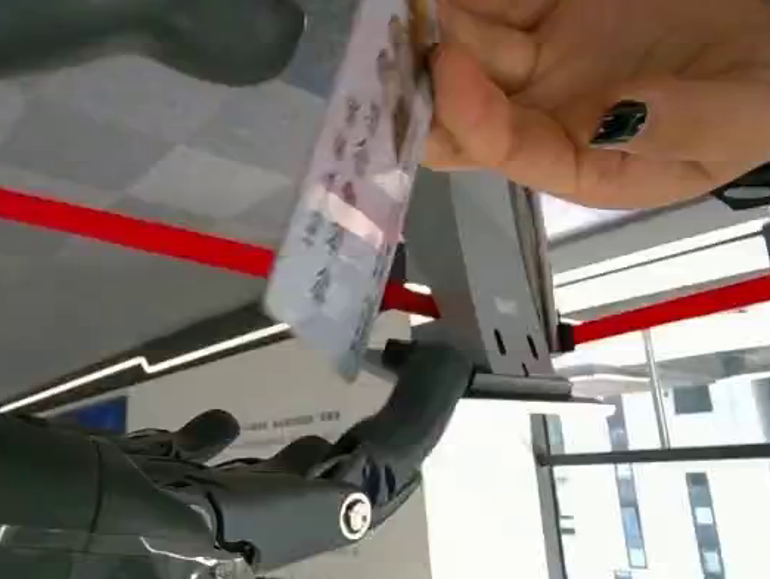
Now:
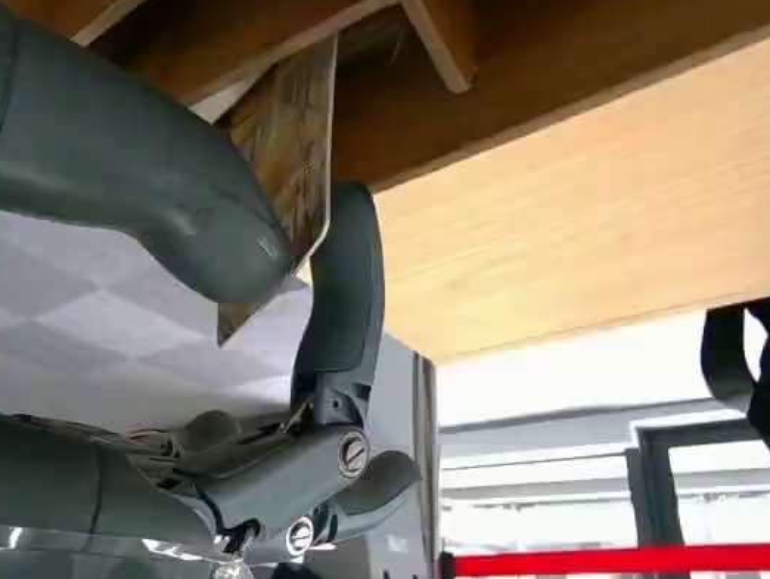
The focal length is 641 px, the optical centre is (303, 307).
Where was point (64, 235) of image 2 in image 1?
[129, 89]
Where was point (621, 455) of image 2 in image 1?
[760, 234]
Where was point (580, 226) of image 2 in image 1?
out of view
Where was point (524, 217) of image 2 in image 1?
out of view
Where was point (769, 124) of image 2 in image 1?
out of view
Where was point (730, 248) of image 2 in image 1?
out of view
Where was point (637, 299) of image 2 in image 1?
out of view
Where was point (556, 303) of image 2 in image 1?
out of view
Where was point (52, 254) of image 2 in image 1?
[124, 115]
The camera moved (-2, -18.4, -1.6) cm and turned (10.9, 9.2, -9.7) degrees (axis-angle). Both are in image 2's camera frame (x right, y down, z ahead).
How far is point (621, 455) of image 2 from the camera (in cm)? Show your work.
In image 1: (760, 234)
Lens distortion: small
Corrected for the turn = (760, 234) rotated by (-10.9, -9.2, 9.7) degrees = (618, 420)
Parallax in y = 420 - 455 = -35 px
Pixels from centre = 420 - 307 = 113 px
Depth = (focal length · move down - pixels from centre · move ahead) / parallax = (641 · (-18.4) - 113 · (-1.6)) / (-35) = (-11794.4 - (-180.8)) / (-35) = -11613.6 / (-35) = 331.8 cm
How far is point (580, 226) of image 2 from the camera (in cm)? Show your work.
In image 1: out of view, so can't triangulate
Depth by eye ≈ 40.2 cm
